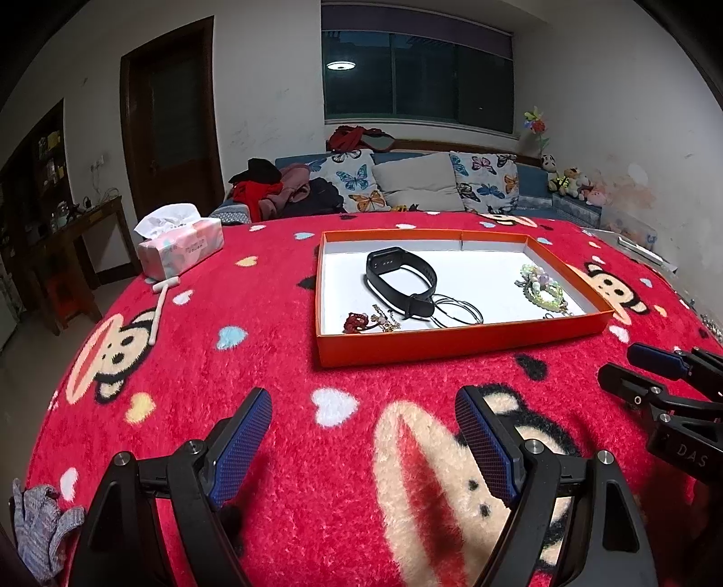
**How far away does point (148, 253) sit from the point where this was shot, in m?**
0.296 m

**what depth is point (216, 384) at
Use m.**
0.183 m

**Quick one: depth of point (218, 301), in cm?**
27.3 cm

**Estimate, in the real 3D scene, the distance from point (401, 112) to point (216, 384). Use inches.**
112.5 in

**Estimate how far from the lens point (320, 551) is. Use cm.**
9.7 cm

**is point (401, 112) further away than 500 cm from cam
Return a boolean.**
false

